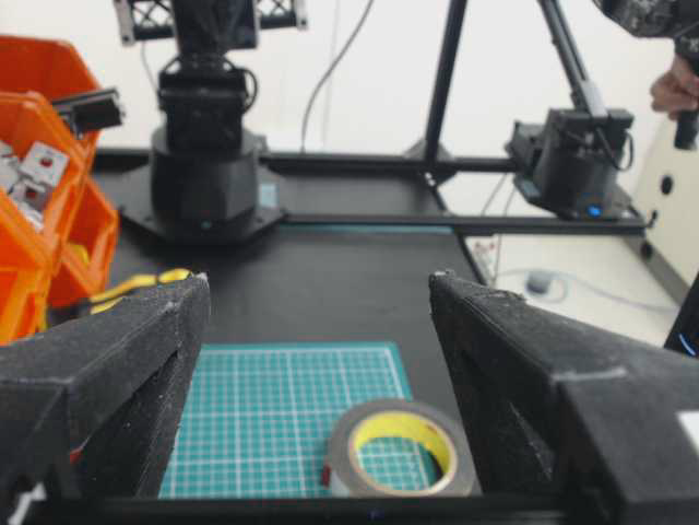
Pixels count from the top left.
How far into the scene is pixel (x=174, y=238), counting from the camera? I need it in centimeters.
77.6 cm

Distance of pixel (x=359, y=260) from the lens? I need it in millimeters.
813 mm

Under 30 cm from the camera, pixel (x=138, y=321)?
Yes

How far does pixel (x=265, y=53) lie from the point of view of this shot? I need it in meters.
1.757 m

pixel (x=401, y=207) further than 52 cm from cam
Yes

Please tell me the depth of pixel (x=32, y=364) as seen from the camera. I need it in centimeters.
10.3 cm

